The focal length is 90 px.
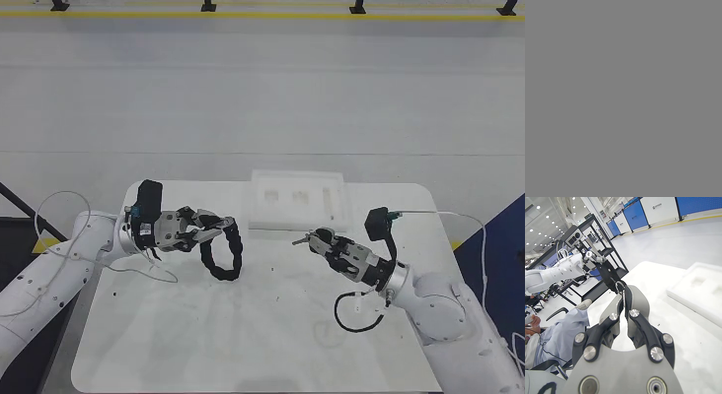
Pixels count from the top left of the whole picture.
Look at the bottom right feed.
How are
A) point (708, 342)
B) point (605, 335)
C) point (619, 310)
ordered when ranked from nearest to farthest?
point (605, 335)
point (619, 310)
point (708, 342)

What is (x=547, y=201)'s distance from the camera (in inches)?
139.09

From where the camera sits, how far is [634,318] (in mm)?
83

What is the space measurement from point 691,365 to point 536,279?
70.0cm

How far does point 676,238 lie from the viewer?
2.066 m

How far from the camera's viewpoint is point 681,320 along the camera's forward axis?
31.0 centimetres

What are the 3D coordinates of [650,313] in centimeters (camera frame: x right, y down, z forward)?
(11.6, 8.0, 39.4)

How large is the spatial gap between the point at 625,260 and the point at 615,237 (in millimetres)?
4699

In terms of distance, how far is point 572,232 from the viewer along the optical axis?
263 mm

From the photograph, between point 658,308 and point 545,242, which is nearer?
point 658,308

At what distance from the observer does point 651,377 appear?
0.050 m

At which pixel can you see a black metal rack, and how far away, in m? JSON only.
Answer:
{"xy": [609, 242], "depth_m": 0.938}

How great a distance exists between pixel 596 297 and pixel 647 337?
3.732 feet

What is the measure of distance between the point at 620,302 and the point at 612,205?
743.2 centimetres

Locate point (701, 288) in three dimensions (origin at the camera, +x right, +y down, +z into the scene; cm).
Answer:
(28.7, -2.7, 30.6)

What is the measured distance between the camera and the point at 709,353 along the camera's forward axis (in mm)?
218

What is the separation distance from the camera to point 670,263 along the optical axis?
157.0 cm

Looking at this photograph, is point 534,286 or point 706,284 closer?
point 706,284
